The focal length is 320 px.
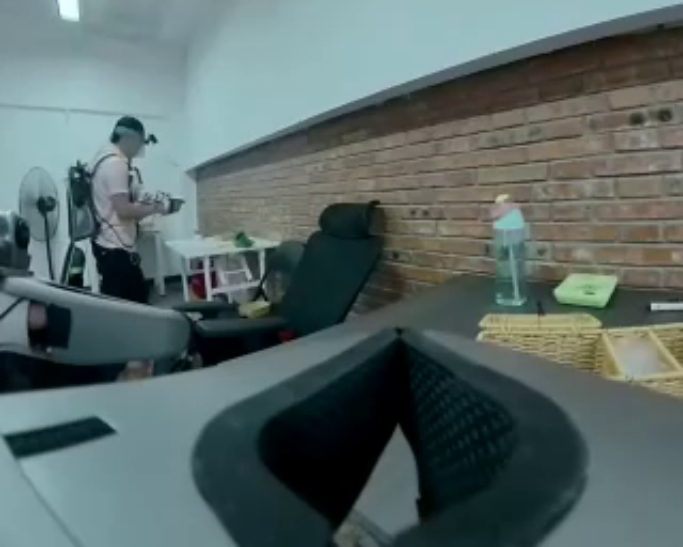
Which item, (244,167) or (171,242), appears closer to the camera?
(171,242)

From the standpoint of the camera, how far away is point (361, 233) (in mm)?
1259

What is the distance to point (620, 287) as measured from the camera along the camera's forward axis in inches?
26.74

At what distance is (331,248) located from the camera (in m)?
1.396

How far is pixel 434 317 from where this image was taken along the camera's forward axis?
756mm

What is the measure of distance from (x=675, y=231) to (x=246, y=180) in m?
2.696

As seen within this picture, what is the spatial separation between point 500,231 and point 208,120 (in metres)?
3.121

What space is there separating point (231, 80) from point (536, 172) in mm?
2462

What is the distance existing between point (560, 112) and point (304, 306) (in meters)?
1.154

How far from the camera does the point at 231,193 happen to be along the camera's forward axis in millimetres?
2967

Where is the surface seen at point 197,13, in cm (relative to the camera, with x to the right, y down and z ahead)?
(-180.5, -275.6, 282.5)

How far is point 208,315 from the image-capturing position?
1.354 meters

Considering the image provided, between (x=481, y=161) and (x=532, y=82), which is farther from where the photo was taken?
(x=481, y=161)

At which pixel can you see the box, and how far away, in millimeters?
(634,360), 284 millimeters

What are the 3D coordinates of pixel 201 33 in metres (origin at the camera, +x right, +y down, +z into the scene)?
(-1.815, -2.678, 3.076)

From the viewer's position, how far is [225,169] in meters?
3.036

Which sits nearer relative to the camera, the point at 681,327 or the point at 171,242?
the point at 681,327

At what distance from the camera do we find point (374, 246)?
1.180m
